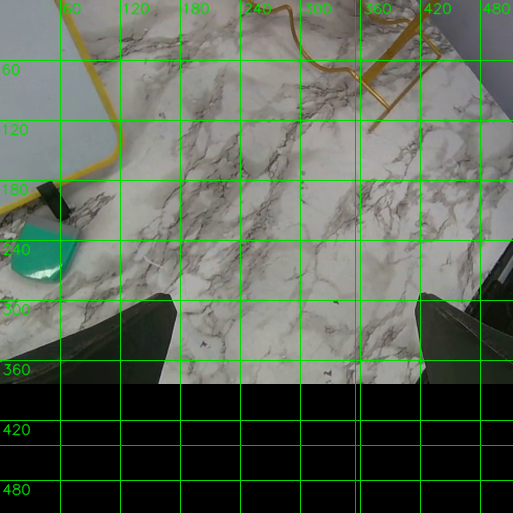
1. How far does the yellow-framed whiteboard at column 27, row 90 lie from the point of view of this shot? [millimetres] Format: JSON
{"result_mm": 304}
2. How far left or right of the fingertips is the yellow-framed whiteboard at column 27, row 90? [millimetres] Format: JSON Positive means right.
{"right_mm": -208}
